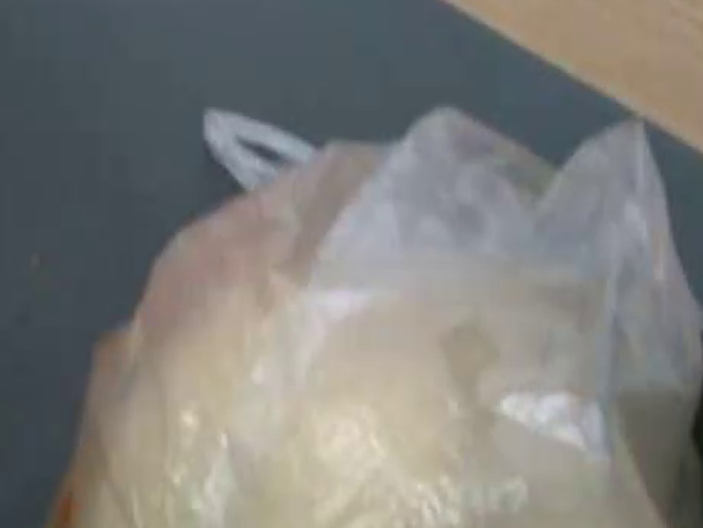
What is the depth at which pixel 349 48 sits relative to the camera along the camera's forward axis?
7.94 inches

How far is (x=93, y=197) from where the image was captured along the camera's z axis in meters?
0.16

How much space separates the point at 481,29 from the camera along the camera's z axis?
0.21m

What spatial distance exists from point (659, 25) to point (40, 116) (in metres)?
0.17

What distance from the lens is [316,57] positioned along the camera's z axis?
198 mm

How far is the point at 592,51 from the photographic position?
0.22 metres

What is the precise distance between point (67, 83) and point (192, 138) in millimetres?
34

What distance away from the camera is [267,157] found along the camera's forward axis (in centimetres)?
17.0

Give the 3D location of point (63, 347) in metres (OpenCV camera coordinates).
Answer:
(-0.056, 0.012, 0.138)

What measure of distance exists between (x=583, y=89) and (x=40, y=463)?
0.500 ft

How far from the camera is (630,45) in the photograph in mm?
225

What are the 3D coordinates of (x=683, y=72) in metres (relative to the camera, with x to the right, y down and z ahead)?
(0.087, -0.038, 0.222)

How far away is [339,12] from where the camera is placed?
0.686 ft

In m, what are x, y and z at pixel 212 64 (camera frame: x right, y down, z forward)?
(-0.036, -0.038, 0.189)

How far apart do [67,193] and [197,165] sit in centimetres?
3.0

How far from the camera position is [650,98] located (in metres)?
0.21
